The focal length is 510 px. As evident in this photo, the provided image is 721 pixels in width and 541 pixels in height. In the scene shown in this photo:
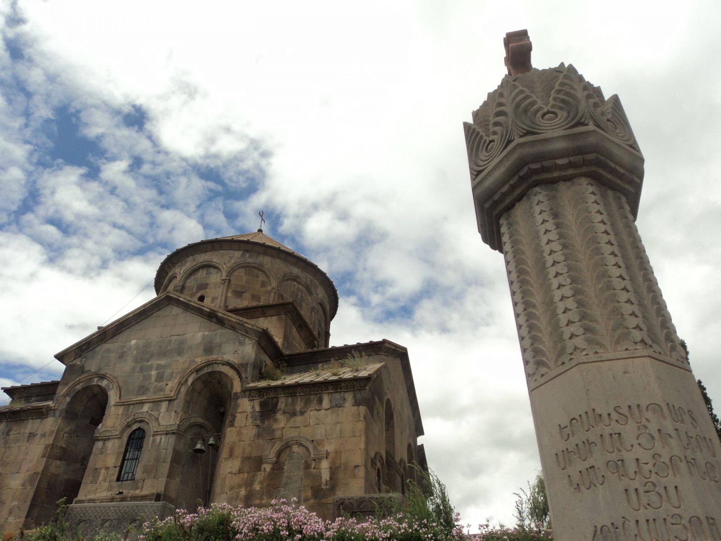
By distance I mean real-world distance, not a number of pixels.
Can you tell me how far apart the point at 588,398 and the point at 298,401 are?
6.68 meters

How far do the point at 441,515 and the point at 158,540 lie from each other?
371cm

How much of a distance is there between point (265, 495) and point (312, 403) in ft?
5.22

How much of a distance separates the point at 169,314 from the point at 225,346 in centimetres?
182

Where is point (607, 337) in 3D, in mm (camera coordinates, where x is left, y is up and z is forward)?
(-1393, -380, 2859)

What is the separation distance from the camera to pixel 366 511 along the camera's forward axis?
6.81 metres

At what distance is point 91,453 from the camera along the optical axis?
370 inches

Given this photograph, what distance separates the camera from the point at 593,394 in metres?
2.68

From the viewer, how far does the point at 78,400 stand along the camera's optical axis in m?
10.3

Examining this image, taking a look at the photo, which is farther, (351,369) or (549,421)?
(351,369)

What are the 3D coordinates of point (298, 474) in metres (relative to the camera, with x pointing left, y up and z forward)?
(0.96, -3.18, 7.93)

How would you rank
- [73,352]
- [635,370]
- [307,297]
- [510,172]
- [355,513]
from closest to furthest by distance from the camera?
[635,370] < [510,172] < [355,513] < [73,352] < [307,297]

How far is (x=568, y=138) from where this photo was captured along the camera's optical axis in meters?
3.60

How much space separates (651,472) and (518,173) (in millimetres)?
2135

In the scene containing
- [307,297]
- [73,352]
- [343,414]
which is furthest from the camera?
[307,297]

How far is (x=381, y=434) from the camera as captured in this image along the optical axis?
9.13 meters

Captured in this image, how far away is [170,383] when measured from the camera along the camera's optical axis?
9.77 m

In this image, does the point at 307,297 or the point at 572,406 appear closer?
the point at 572,406

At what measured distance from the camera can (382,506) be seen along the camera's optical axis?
6.69 metres

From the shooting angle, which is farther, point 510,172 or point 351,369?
point 351,369

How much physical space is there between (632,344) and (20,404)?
40.5 ft

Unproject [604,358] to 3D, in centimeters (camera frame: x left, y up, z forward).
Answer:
(-133, -48, 277)

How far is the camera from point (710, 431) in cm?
267
